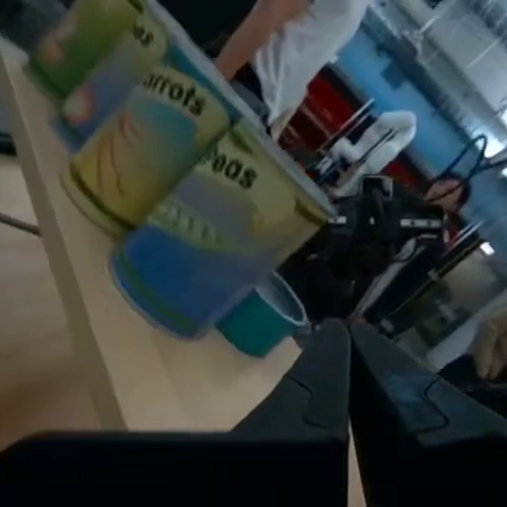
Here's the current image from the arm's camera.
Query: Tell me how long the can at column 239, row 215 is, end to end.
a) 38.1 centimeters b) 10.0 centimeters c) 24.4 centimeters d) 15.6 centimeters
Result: b
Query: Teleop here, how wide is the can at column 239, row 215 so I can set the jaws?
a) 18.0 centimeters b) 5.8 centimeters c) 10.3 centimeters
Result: b
